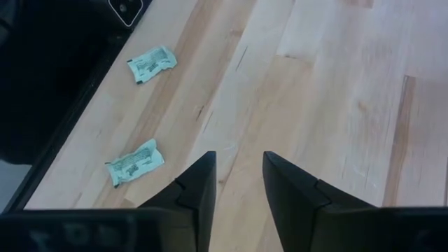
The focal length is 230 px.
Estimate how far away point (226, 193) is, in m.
0.211
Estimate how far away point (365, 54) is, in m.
0.242
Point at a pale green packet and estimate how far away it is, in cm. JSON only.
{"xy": [157, 60], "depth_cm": 26.8}
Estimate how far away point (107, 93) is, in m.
0.266
